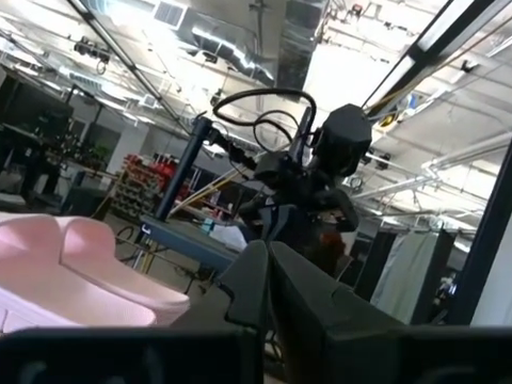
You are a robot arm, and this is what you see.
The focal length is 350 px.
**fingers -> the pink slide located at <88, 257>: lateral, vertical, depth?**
16.4cm to the left, 12.4cm down and 21.4cm forward in the gripper frame.

